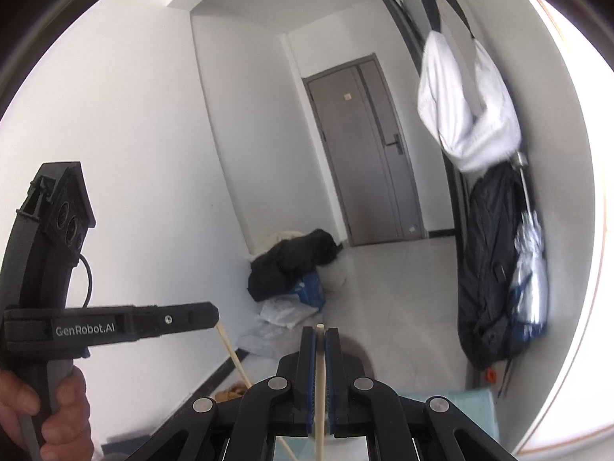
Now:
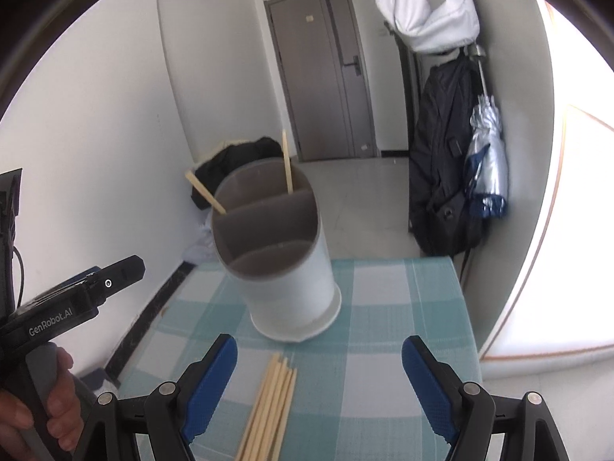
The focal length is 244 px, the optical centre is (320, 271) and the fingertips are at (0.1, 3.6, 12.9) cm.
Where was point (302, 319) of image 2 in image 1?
[356, 457]
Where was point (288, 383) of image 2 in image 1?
out of view
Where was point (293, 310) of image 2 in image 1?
[348, 449]
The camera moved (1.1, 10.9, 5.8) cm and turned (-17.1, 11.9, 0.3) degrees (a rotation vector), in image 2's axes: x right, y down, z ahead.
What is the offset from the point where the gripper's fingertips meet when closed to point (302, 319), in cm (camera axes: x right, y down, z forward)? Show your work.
In image 1: (356, 457)
Lens distortion: too large to triangulate
Depth: about 24.9 cm
Right of the camera = (x - centre x) * depth / focal length = (302 - 320) * 24.9 / 244 = -1.8 cm
Down from the camera = (y - centre y) * depth / focal length = (319 - 271) * 24.9 / 244 = 4.9 cm
From the fingertips = (right, down, depth) - fingertips = (-1.8, 4.9, 24.9) - (0.1, 3.6, 12.9) = (-1.9, 1.3, 12.0) cm
Between the fingers? no
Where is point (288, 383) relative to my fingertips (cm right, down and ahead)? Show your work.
In image 1: out of view, so can't triangulate
Depth: about 22.6 cm
Right of the camera: about -3.3 cm
Down from the camera: about 11.3 cm
From the fingertips = (right, down, depth) - fingertips = (-3.3, 11.3, 22.6) - (0.1, 3.6, 12.9) = (-3.4, 7.7, 9.7) cm
Between the fingers? no
